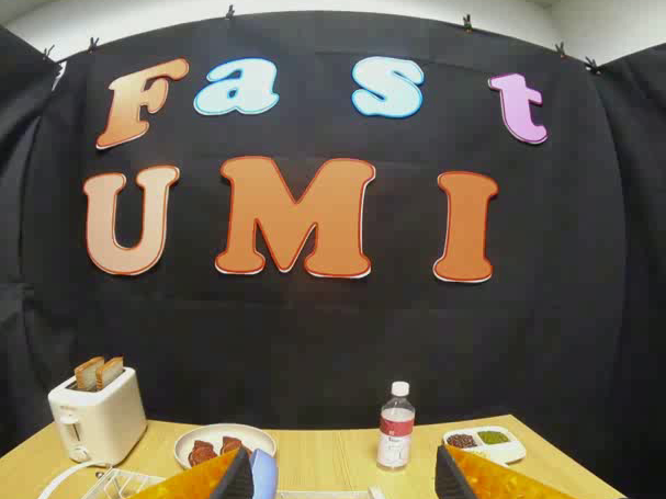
Estimate depth: the white toaster located at (98, 418).
(a) 929 mm (b) 424 mm (c) 194 mm (d) 2036 mm
(b)
Need to know the nearer one: the point at (621, 231) or the small white tray located at (484, 442).
(a) the small white tray located at (484, 442) (b) the point at (621, 231)
(a)
Estimate the distance between the camera and the point at (357, 167).
(a) 1339 mm (b) 800 mm (c) 478 mm (d) 286 mm
(b)
Give the depth of the point at (531, 287) relative to the camera.
(a) 1200 mm (b) 1817 mm (c) 792 mm
(c)
So how far away from us is the point at (620, 414) in this picture?
(a) 662 mm (b) 1299 mm
(a)
Camera distance of the point at (488, 299)?
(a) 462 mm (b) 271 mm (c) 158 mm (d) 790 mm
(d)
